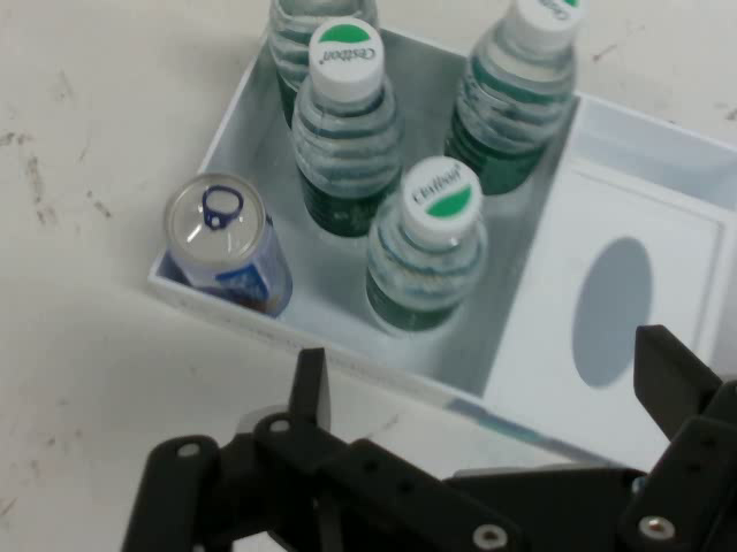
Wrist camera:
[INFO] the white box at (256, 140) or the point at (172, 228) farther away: The white box at (256, 140)
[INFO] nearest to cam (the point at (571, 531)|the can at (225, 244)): The point at (571, 531)
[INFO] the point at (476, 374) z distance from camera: 42.0 cm
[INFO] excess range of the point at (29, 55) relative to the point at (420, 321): 12.4 cm
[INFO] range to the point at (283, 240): 47.0 cm
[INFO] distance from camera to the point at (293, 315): 45.5 cm
